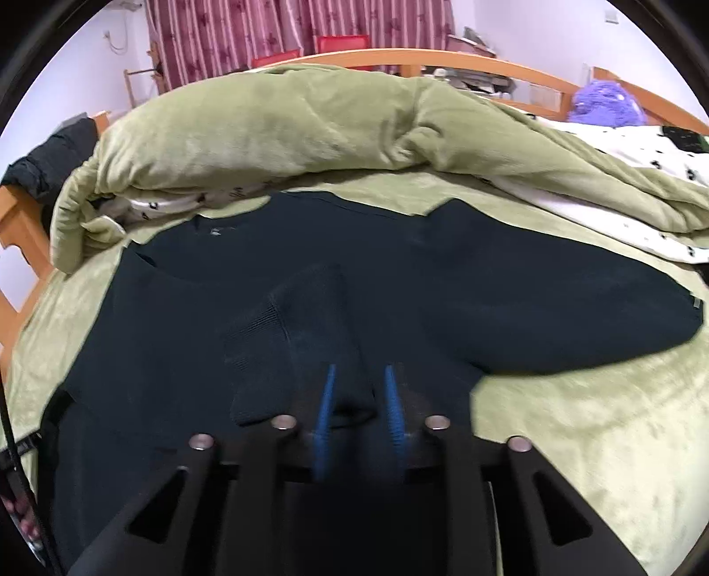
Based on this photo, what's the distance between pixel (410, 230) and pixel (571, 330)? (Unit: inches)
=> About 7.9 inches
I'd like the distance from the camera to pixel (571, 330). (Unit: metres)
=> About 0.184 metres
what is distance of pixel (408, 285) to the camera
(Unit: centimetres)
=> About 24.6 centimetres
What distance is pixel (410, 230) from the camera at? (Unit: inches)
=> About 11.8 inches
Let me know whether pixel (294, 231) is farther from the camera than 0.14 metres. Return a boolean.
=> True
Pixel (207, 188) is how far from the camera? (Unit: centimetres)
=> About 40.0 centimetres
